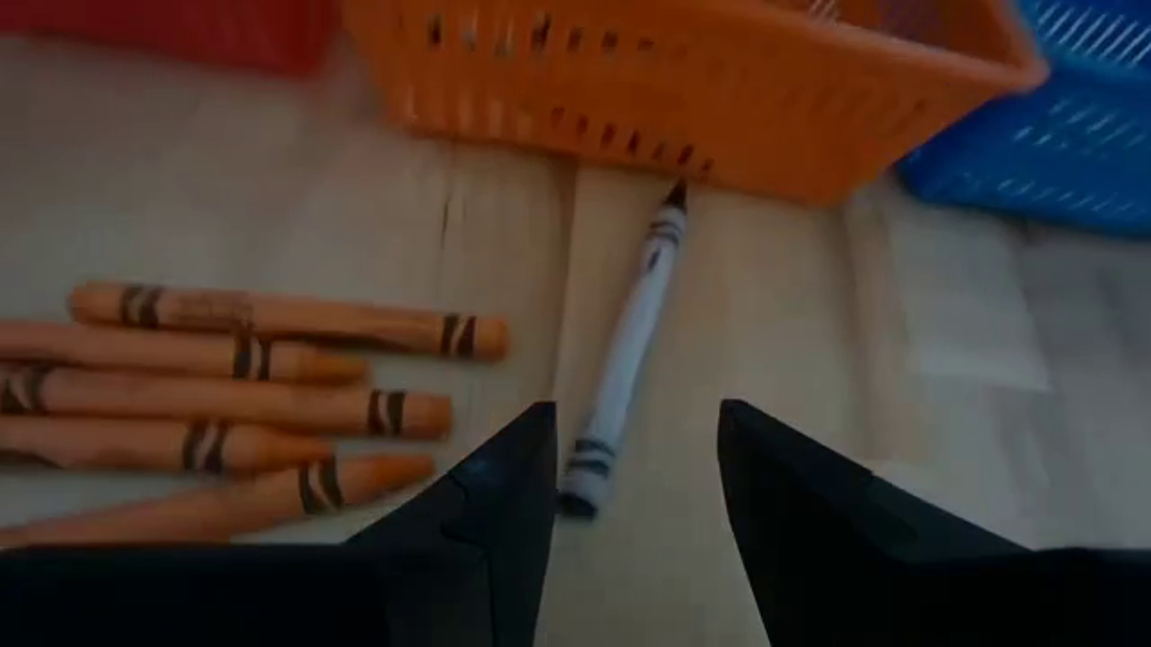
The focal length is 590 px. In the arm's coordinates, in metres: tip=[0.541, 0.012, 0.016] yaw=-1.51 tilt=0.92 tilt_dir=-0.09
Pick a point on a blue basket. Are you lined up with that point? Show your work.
Blue basket: pixel (1045, 159)
Where the gripper would land, going straight down: (618, 449)
Gap right in the image ≈ 0.112 m
Gap up in the image ≈ 0.078 m
Image right, in the arm's axes = (cos(yaw), sin(yaw)) = (cos(-1.51), sin(-1.51)) = (0.061, -0.998)
Image up, in the arm's axes = (-sin(yaw), cos(yaw)) = (0.998, 0.061)
Move = gap right · image right + gap up · image up = 0.112 · (0.061, -0.998) + 0.078 · (0.998, 0.061) = (0.085, -0.107) m
Target = tip + move = (0.541, 0.012) + (0.085, -0.107) = (0.626, -0.095) m
Distance to move = √(0.085² + (-0.107)²) = 0.137 m
Lined up (within 0.02 m)? 0.137 ≥ 0.02, so no
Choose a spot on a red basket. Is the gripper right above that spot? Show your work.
Red basket: pixel (270, 35)
Where the gripper would land, going straight down: (618, 449)
Gap right in the image ≈ -0.088 m
Gap up in the image ≈ 0.087 m
Image right, in the arm's axes = (cos(yaw), sin(yaw)) = (cos(-1.51), sin(-1.51)) = (0.061, -0.998)
Image up, in the arm's axes = (-sin(yaw), cos(yaw)) = (0.998, 0.061)
Move = gap right · image right + gap up · image up = -0.088 · (0.061, -0.998) + 0.087 · (0.998, 0.061) = (0.081, 0.093) m
Target = tip + move = (0.541, 0.012) + (0.081, 0.093) = (0.622, 0.105) m
Distance to move = √(0.081² + 0.093²) = 0.123 m
Lined up (within 0.02 m)? 0.123 ≥ 0.02, so no
